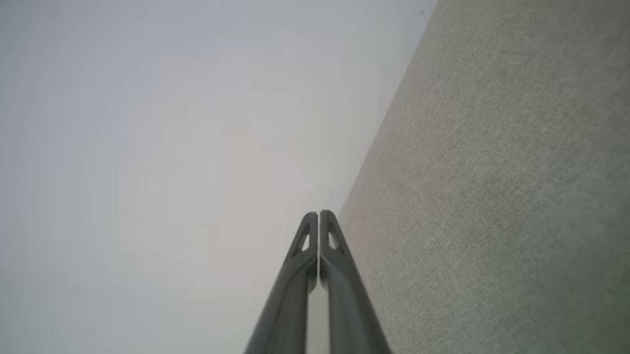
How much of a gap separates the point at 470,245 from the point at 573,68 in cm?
12.2

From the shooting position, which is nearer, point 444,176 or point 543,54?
point 543,54

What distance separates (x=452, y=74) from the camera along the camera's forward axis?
0.23 m

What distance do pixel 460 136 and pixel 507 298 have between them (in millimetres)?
123

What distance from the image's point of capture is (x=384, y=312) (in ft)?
0.82

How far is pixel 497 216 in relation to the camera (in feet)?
0.51

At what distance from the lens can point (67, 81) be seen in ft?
1.36

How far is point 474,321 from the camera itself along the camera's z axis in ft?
0.52

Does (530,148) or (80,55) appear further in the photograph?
(80,55)

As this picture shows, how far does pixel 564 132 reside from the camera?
0.13 metres

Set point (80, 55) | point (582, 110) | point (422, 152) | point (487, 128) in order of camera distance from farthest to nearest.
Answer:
point (80, 55), point (422, 152), point (487, 128), point (582, 110)

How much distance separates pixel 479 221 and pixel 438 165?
0.218 ft

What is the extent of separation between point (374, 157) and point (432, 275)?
0.694ft

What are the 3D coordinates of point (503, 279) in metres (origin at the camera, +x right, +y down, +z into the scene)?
(0.116, 0.063, 0.145)

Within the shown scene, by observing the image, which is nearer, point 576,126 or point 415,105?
point 576,126

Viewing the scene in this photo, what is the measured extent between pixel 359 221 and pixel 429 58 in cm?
23.6

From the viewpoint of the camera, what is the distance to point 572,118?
0.12 meters

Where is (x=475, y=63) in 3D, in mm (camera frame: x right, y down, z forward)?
(139, -97, 204)

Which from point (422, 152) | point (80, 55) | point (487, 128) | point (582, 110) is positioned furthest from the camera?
point (80, 55)

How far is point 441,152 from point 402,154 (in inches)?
2.71

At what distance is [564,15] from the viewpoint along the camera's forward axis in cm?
13.6

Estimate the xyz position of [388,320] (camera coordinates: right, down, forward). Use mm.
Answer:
(75, 146, 241)

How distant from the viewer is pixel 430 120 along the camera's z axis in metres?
0.25
